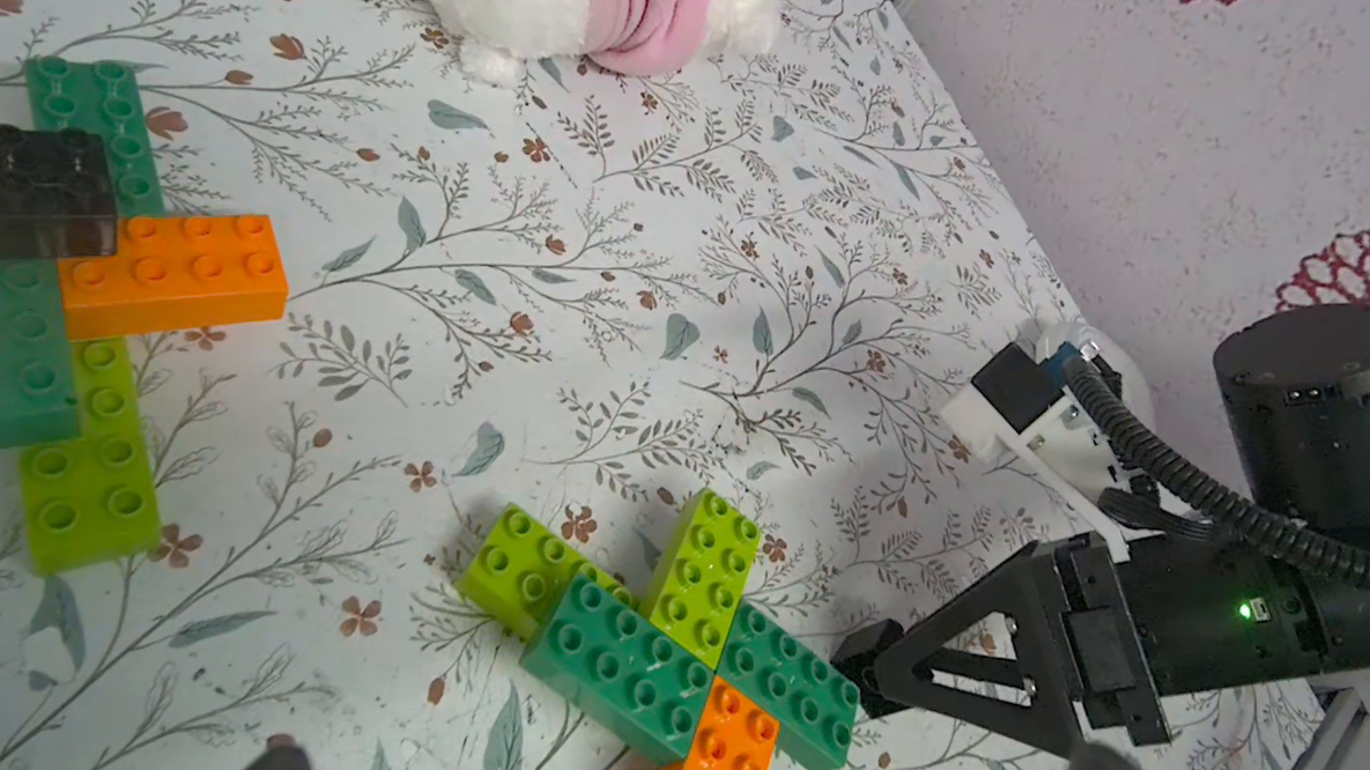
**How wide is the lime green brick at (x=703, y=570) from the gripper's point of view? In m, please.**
0.037

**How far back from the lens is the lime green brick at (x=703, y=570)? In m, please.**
0.309

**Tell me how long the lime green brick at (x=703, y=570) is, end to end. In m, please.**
0.058

